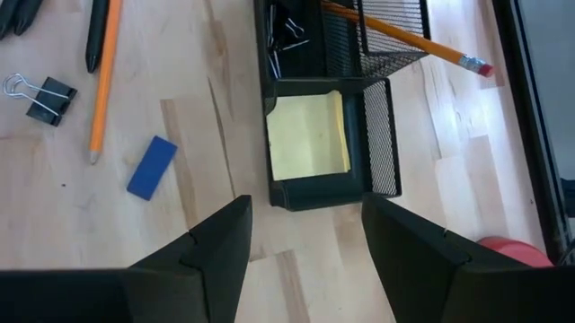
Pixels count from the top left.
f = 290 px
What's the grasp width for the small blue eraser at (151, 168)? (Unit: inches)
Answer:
about 0.8 in
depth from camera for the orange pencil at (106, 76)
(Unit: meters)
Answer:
about 0.232 m
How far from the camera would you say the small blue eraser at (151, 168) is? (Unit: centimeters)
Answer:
about 23.6 cm
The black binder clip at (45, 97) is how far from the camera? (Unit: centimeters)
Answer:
about 21.7 cm
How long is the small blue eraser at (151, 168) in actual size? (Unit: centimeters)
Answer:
about 5.0 cm
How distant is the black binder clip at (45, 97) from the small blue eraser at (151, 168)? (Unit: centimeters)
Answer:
about 9.1 cm
